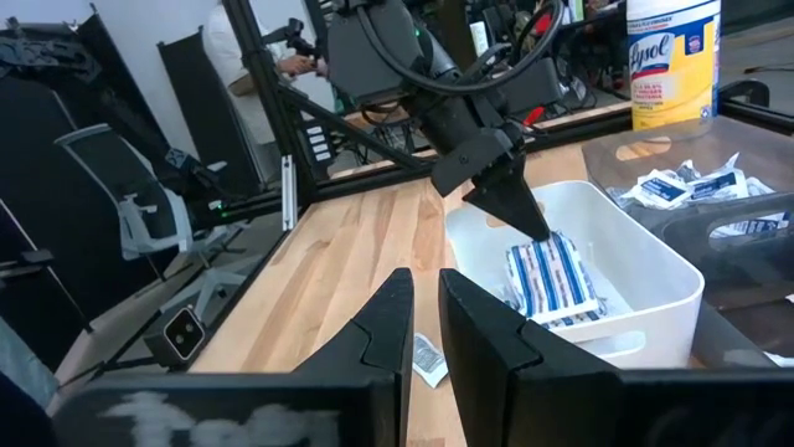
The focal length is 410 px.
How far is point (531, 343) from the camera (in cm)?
6.7
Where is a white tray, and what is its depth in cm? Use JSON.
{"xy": [649, 283], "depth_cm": 28.7}
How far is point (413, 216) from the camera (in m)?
0.619
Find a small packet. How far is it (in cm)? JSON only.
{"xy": [428, 358], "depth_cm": 33.9}
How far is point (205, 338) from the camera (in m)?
0.455
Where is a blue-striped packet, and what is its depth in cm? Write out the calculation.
Position in the image: (550, 279)
Opposite edges: (513, 293), (583, 268)
Apparent size = √((583 - 513)² + (293 - 268)²) = 74 px
Real size ≈ 5.9 cm
Depth = focal length · real size / apparent size = 410 · 5.9 / 74 = 32.7 cm
